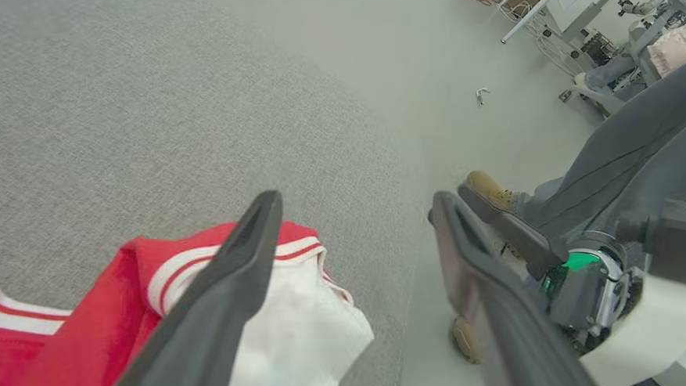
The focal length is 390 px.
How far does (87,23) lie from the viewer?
31.0 cm

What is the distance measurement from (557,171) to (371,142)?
152.3cm

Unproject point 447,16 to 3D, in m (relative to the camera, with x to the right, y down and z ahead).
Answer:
(0.605, -1.013, 2.140)

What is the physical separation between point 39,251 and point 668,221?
0.314 m

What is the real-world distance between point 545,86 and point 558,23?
1349mm

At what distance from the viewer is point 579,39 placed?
3.145 metres

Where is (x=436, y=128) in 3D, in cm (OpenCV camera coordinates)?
(34.7, -24.0, 138.9)

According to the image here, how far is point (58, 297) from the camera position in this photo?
19.2cm

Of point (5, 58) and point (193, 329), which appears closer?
point (193, 329)

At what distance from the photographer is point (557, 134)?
1906mm

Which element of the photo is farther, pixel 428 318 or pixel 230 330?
pixel 428 318

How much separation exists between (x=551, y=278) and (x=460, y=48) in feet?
6.315

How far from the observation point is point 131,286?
189 mm

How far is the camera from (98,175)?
23.8cm

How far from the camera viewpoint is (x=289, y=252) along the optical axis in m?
0.226

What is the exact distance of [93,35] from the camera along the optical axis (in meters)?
0.304

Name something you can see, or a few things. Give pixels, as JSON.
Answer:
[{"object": "garment", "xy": [1, 352]}, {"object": "tan shoe", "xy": [490, 186]}]

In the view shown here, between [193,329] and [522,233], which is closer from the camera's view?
[193,329]
